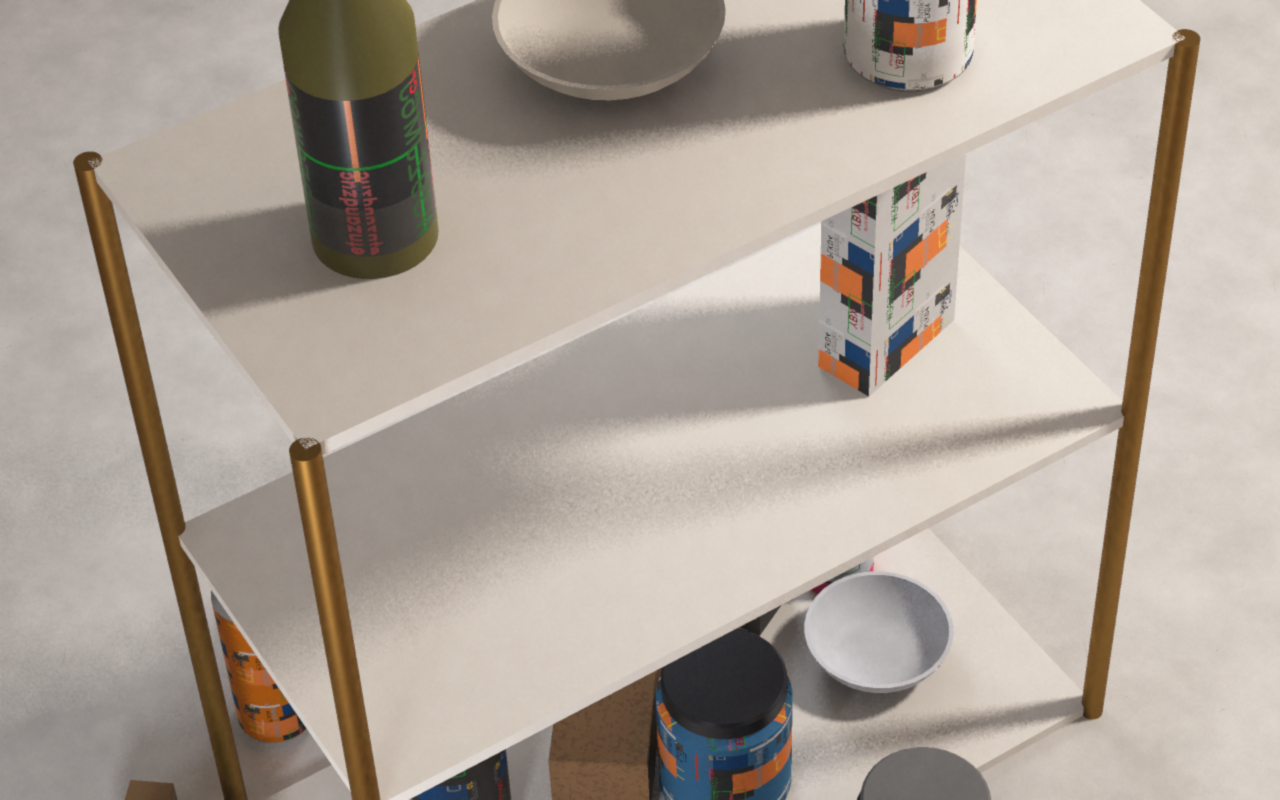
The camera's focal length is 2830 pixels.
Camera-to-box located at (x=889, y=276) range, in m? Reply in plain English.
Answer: Approximately 1.6 meters.
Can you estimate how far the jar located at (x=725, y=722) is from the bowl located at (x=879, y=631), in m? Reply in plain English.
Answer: My estimate is 0.2 meters.
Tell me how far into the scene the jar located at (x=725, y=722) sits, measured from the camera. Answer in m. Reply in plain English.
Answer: 1.7 meters, roughly.
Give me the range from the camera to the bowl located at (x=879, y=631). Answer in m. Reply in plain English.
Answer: 1.9 meters or so.
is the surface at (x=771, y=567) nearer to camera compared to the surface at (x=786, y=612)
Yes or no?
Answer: yes
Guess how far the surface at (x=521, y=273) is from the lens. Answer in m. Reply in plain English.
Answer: The surface at (x=521, y=273) sits about 1.3 meters away.
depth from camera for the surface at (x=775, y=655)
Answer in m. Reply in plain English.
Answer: It's roughly 1.8 meters from the lens.
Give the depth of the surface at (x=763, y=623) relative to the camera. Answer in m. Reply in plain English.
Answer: Its depth is about 1.9 meters.
